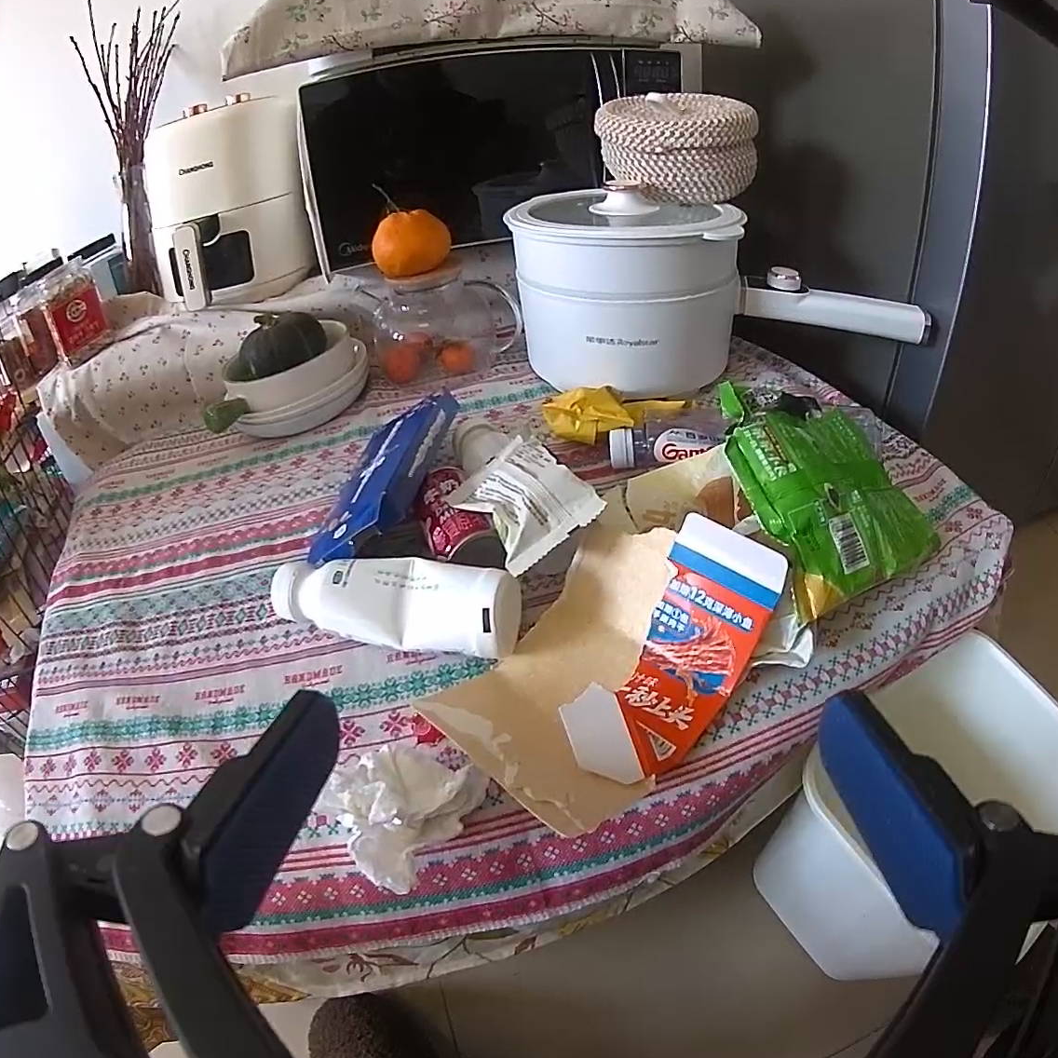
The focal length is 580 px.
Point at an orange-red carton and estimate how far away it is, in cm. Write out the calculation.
Location: (691, 648)
Edges: (600, 775), (751, 540)
Size in the image = sqrt((751 - 600)^2 + (775 - 540)^2) = 279 px
True size ≈ 14.3 cm
Depth = focal length * true size / size in the image = 580 * 14.3 / 279 = 29.7 cm
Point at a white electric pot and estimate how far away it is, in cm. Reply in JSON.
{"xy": [630, 304], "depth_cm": 45.8}
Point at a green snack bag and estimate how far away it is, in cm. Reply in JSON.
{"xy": [831, 499], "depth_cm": 30.7}
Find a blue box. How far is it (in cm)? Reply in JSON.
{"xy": [388, 481], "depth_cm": 36.5}
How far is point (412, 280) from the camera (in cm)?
52.2
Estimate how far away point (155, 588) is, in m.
0.382
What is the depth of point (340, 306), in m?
0.588
